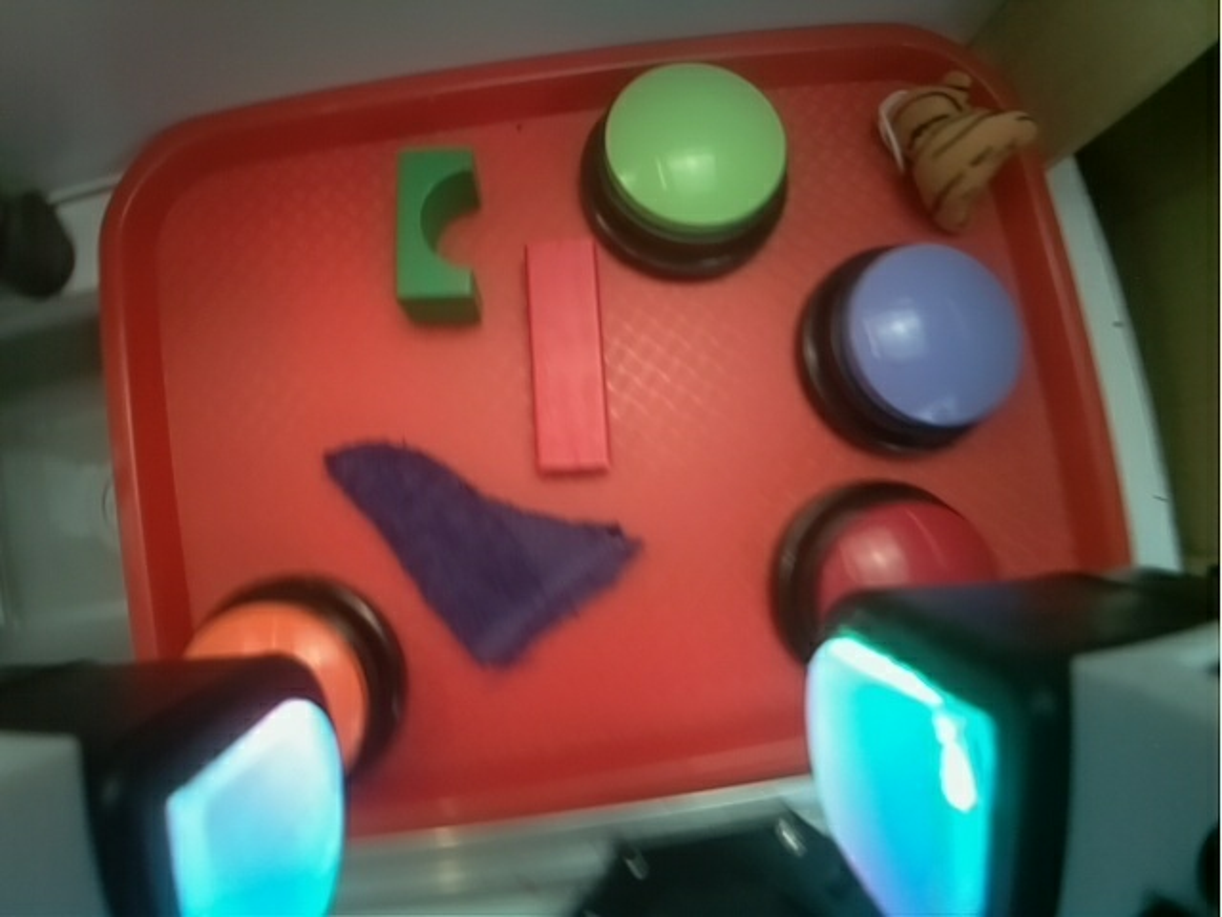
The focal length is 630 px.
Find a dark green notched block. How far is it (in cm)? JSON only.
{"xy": [434, 239], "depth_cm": 25.5}
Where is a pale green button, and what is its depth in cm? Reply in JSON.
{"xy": [695, 148], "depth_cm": 23.8}
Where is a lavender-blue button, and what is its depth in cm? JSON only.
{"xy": [925, 333], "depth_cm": 23.1}
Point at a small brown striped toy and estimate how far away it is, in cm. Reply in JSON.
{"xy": [951, 140], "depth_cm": 23.9}
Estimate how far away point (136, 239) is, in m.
0.257
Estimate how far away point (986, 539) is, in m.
0.260
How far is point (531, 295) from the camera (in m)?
0.250
